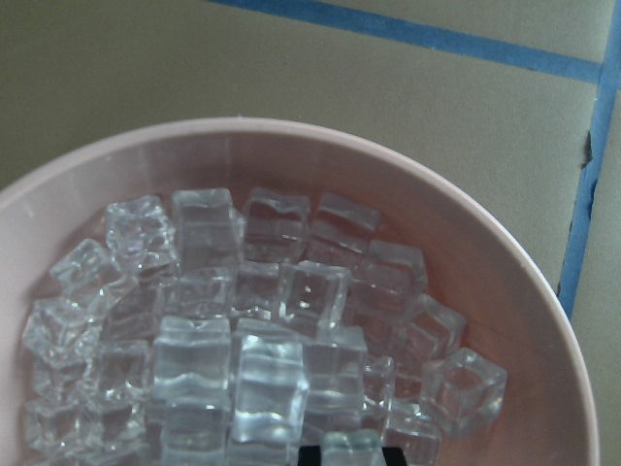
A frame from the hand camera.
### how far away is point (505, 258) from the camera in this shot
It's about 12.7 cm away.

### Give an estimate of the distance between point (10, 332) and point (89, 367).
My estimate is 2.9 cm.

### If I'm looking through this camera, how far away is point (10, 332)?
I'd estimate 15.3 cm.

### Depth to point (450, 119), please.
Maybe 21.9 cm.

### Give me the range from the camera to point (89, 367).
Around 16.3 cm.

